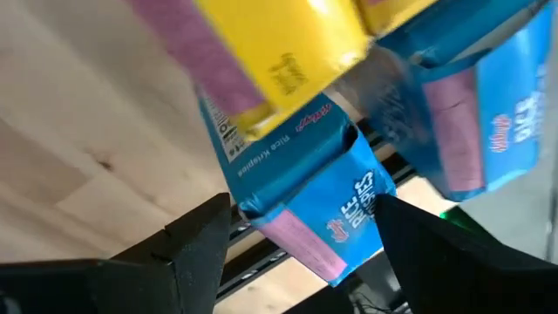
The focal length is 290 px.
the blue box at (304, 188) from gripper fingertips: 2.1 cm
